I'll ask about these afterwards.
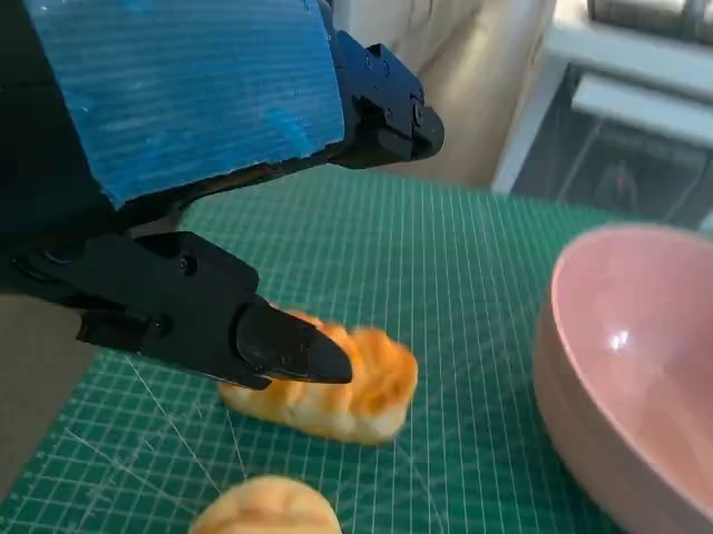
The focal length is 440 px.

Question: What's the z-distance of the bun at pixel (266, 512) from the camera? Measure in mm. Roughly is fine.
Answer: 176 millimeters

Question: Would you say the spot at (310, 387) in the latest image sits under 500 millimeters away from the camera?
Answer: Yes

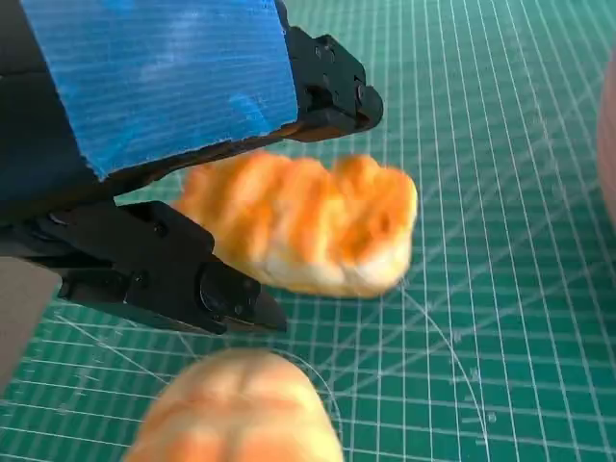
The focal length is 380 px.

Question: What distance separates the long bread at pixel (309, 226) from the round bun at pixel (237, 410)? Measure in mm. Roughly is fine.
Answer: 72 millimeters

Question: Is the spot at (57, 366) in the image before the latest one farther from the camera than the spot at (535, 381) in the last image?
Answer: Yes

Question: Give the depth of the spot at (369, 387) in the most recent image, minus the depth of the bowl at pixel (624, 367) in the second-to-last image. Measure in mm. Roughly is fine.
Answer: -146 millimeters

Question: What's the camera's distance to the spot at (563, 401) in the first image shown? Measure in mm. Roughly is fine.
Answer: 190 millimeters

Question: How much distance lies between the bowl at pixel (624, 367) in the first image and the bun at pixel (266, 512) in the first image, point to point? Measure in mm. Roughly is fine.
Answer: 254 millimeters

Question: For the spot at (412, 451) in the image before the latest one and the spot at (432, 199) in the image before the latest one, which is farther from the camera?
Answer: The spot at (432, 199) in the image before the latest one

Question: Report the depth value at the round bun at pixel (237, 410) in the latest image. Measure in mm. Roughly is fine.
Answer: 113 millimeters

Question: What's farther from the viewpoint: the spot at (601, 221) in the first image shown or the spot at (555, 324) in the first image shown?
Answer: The spot at (601, 221) in the first image shown

